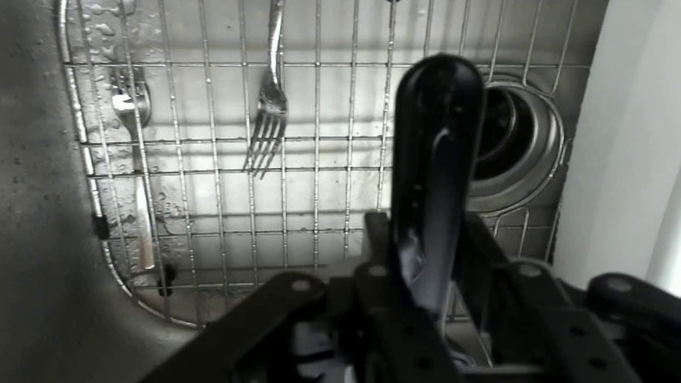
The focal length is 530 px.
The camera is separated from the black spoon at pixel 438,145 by 12.3cm.
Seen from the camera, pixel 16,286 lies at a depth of 33.3cm.
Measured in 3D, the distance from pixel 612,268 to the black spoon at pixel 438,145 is 28.8cm.
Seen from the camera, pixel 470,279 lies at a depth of 15.0cm.
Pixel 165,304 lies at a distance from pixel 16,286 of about 15.8cm.
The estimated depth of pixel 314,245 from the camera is 47.5cm.
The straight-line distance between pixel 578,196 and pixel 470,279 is 31.3cm.
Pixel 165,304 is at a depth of 47.7cm.
